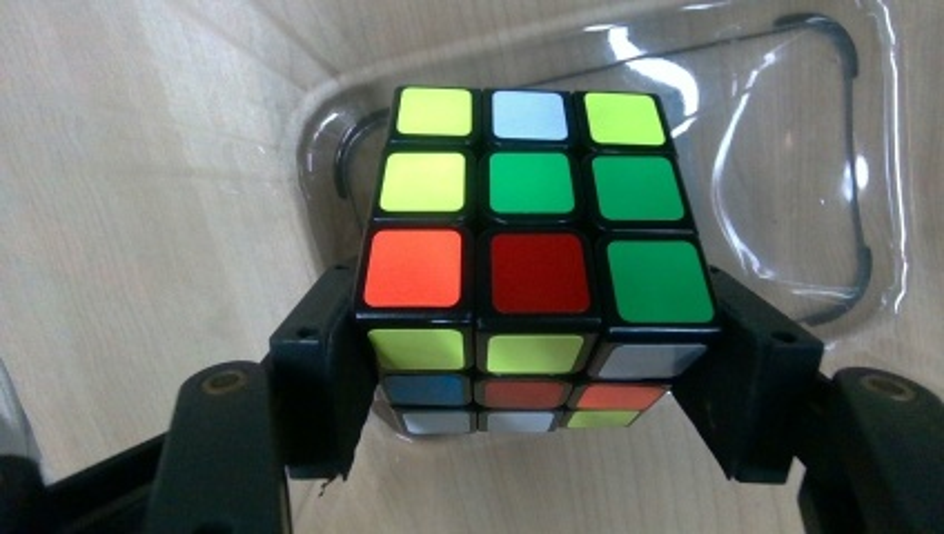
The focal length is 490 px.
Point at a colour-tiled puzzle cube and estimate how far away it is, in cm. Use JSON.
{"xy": [535, 299], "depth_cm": 7.8}
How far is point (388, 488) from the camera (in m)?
0.179
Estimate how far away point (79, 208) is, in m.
0.154
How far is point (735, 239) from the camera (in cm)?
16.8
